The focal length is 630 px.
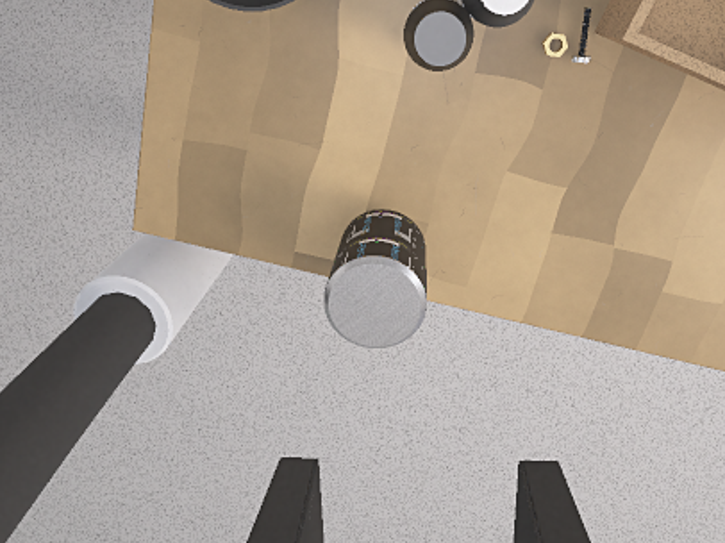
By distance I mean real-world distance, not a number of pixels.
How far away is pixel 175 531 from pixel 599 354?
1.056 metres

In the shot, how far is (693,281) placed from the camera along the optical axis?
21.21 inches

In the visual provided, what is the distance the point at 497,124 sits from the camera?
49.9 cm

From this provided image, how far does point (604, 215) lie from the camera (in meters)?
0.522

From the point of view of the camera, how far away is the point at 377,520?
148.2 centimetres

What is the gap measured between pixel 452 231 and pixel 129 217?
33.85 inches

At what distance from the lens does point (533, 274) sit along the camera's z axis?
54.9 centimetres

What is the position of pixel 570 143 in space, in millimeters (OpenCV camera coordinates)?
(168, -103, 500)

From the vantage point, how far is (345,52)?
1.598 feet

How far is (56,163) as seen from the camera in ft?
3.906

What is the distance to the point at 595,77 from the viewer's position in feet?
1.567

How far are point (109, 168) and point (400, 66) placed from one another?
85.6 centimetres

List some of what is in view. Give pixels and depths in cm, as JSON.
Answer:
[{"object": "bottle", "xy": [438, 34], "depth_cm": 36.0}, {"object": "bolt", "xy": [583, 40], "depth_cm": 46.0}, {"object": "can", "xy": [377, 281], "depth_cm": 44.3}]

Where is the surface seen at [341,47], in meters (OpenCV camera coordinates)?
(-0.016, -0.173, 0.486)
